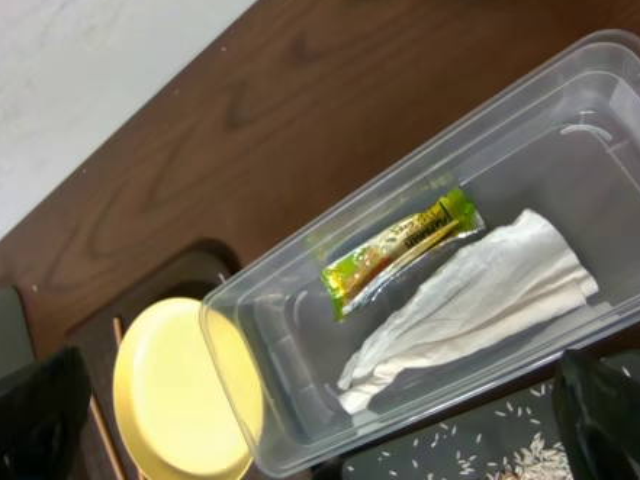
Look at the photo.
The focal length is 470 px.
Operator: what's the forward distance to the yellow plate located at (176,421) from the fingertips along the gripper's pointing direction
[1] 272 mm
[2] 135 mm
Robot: 1
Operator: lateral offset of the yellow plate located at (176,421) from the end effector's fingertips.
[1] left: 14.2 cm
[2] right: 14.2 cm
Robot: 1
